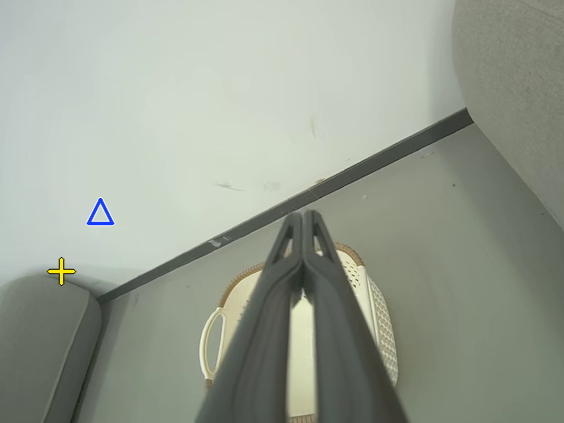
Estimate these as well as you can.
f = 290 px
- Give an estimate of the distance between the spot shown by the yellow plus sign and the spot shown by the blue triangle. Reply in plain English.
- Around 0.412 meters, point to point.
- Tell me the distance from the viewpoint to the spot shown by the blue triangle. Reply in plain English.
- Around 0.744 meters.
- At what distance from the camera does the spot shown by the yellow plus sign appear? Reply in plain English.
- That's 0.976 meters.
